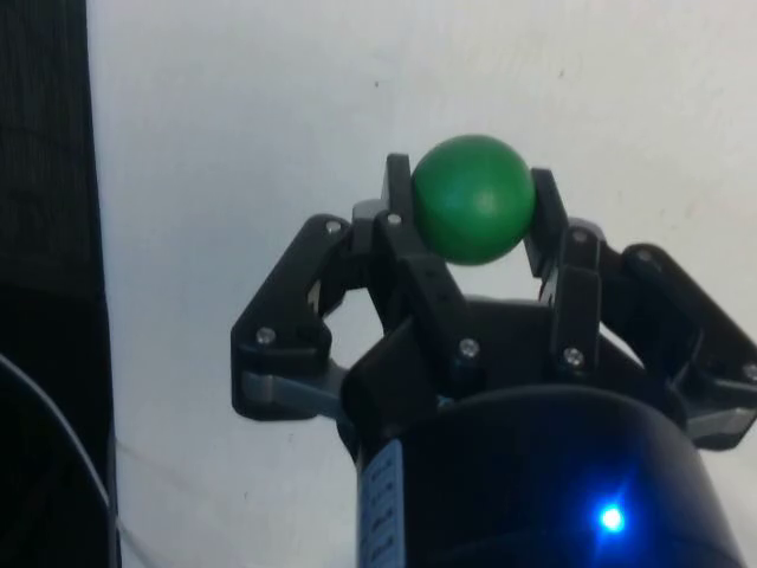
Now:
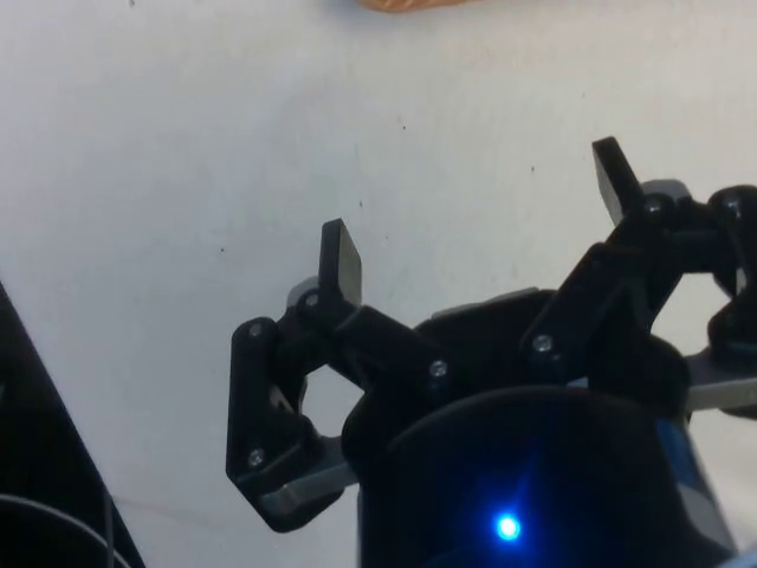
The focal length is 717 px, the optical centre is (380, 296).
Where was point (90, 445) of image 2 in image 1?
[114, 279]
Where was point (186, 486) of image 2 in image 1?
[206, 361]
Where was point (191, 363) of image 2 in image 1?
[278, 211]
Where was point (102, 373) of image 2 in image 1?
[167, 192]
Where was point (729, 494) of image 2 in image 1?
out of view
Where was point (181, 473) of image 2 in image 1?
[208, 343]
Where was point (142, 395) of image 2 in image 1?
[203, 234]
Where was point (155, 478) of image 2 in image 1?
[174, 341]
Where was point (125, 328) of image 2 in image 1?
[220, 143]
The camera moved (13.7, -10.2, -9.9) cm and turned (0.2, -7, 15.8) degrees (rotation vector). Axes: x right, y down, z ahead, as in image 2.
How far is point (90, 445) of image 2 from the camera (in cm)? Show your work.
Match in image 1: (114, 279)
Lens distortion: small
With the camera's turn undone = (114, 279) rotated by (-0.2, 7, -15.8) degrees = (214, 341)
Parallax in x = 214 - 90 = 124 px
Pixels from centre = 214 - 380 = -166 px
Depth = (focal length × move right - pixels from centre × move ahead) / parallax = (717 × 13.7 - (-166) × (-9.9)) / 124 = (9822.9 - 1643.4) / 124 = 8179.5 / 124 = 66.0 cm
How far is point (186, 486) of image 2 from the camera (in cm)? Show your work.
Match in image 1: (206, 361)
Lens distortion: small
With the camera's turn undone = (206, 361) rotated by (-0.2, 7, -15.8) degrees = (319, 394)
Parallax in x = 319 - 186 = 133 px
Pixels from centre = 319 - 380 = -61 px
Depth = (focal length × move right - pixels from centre × move ahead) / parallax = (717 × 13.7 - (-61) × (-9.9)) / 133 = (9822.9 - 603.9) / 133 = 9219 / 133 = 69.3 cm
